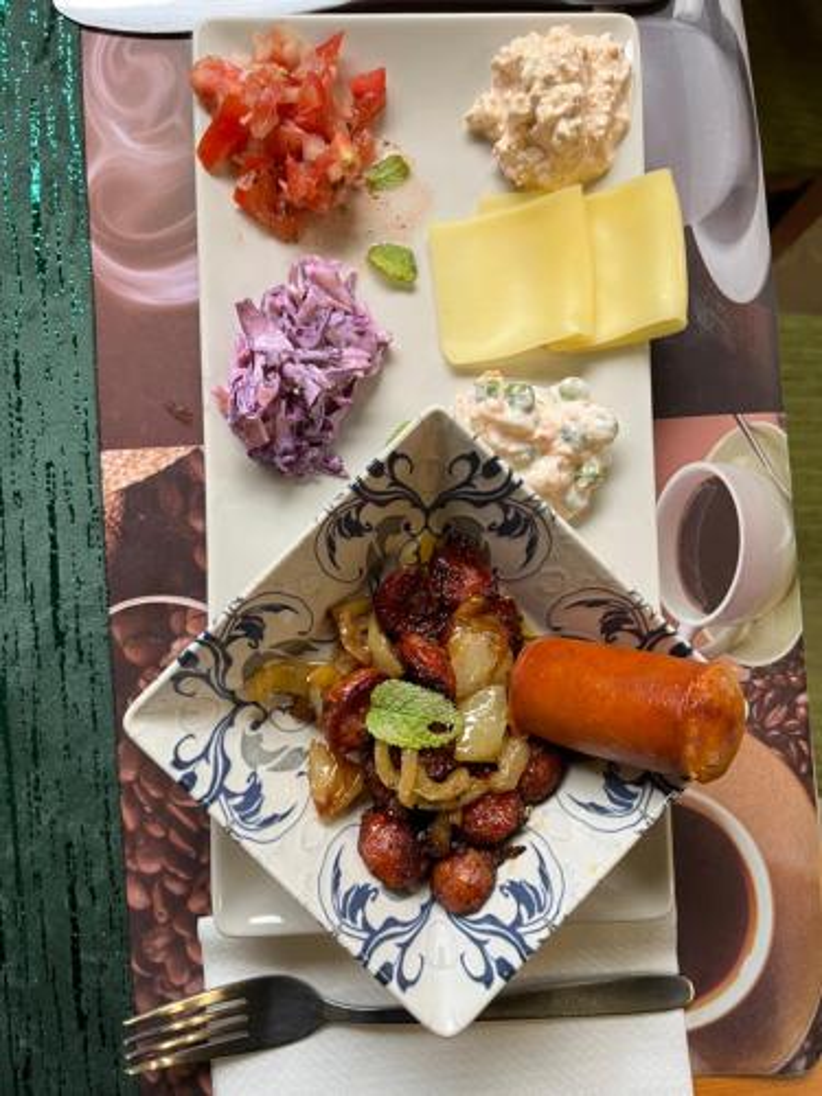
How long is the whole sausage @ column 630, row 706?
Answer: 7.5 cm
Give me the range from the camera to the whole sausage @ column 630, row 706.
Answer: 63.9 cm
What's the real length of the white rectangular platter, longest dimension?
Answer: 32.7 cm
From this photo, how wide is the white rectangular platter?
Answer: 15.8 cm
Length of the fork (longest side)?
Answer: 20.0 cm
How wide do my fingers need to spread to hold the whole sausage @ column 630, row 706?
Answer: 3.5 cm
